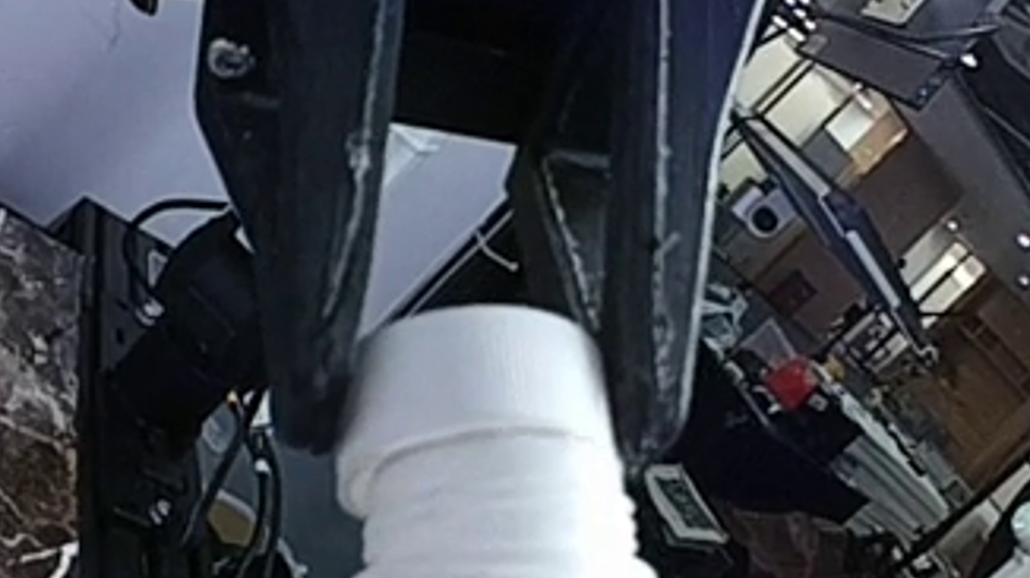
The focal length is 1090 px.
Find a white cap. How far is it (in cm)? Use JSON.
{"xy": [475, 371], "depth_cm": 9.6}
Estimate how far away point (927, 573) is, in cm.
365.5
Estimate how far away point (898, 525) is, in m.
4.06
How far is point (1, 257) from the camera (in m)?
0.64
